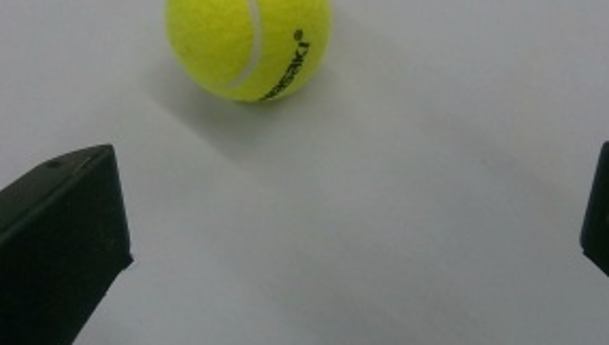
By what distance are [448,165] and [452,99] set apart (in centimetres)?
3.7

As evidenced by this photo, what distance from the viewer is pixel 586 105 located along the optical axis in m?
0.215

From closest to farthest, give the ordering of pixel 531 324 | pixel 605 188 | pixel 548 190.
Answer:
pixel 605 188
pixel 531 324
pixel 548 190

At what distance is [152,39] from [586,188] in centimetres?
21.3

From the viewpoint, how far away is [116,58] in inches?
8.84

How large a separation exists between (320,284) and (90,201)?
0.110m

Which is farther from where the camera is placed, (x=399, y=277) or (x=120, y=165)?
(x=120, y=165)

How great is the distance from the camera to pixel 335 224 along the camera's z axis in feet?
0.608

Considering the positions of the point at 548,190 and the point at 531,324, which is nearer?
the point at 531,324

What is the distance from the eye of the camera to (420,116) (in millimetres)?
211

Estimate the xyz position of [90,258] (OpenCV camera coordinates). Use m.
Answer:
(-0.036, 0.015, 0.079)

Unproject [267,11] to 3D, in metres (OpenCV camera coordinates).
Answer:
(-0.013, -0.057, 0.163)

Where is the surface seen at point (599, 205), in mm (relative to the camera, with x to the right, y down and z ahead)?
(56, 6, 85)

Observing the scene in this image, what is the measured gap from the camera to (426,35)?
235 mm

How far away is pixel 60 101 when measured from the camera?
0.212 m

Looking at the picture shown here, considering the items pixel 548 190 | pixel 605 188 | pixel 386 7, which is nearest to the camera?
pixel 605 188

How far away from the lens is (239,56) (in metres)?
0.168

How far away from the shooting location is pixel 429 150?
0.202m

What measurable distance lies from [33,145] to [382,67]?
0.161 m

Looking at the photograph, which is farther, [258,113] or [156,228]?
[258,113]

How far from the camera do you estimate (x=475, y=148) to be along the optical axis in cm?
20.4

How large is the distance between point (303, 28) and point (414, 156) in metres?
0.073

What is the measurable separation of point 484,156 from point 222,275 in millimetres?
122
